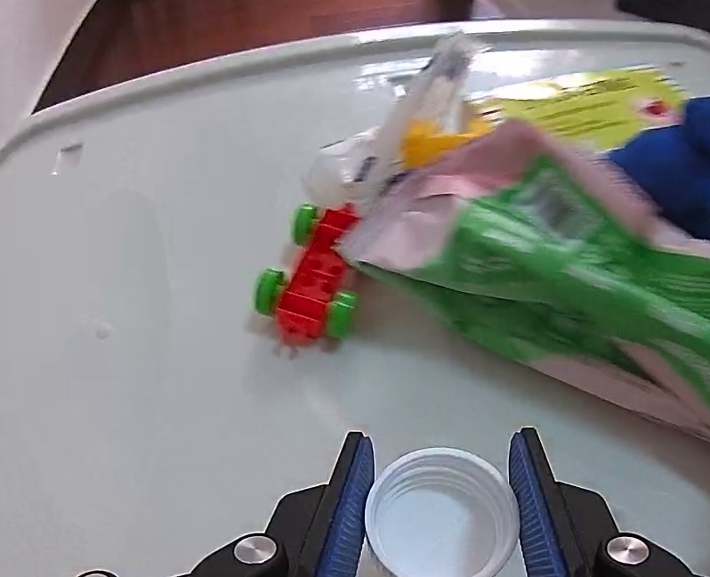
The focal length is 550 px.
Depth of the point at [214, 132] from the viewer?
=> 33 centimetres
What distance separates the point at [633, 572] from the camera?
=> 6 centimetres
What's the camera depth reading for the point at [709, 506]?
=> 16 centimetres
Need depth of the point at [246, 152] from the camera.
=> 31 centimetres
